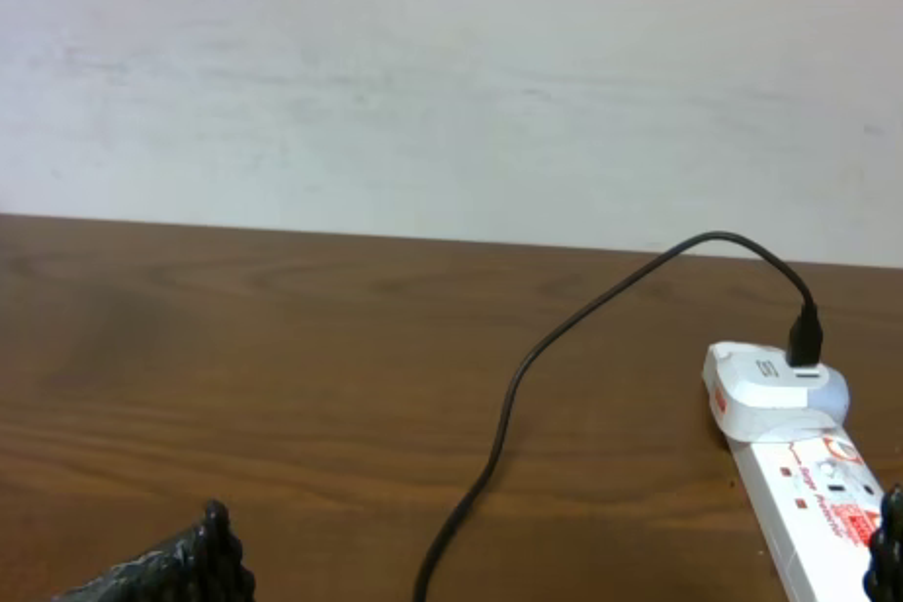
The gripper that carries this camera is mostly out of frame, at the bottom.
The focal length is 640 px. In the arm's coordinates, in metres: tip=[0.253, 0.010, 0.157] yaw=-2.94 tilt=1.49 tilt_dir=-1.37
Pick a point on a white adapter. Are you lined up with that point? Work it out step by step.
White adapter: pixel (778, 403)
Going straight down, the gripper lands: below the image
Offset right in the image ~ 0.125 m
Offset up in the image ~ 0.207 m
Image right, in the arm's axes = (cos(yaw), sin(yaw)) = (cos(-2.94), sin(-2.94)) = (-0.980, -0.200)
Image up, in the arm's axes = (-sin(yaw), cos(yaw)) = (0.200, -0.980)
Move = offset right * image right + offset up * image up = 0.125 * (-0.980, -0.200) + 0.207 * (0.200, -0.980) = (-0.081, -0.228) m
Goal = tip + move = (0.253, 0.010) + (-0.081, -0.228) = (0.172, -0.218) m
Length of the move = sqrt((-0.081)**2 + (-0.228)**2) = 0.242 m
Lined up (within 0.02 m)? 0.242 >= 0.02, so no
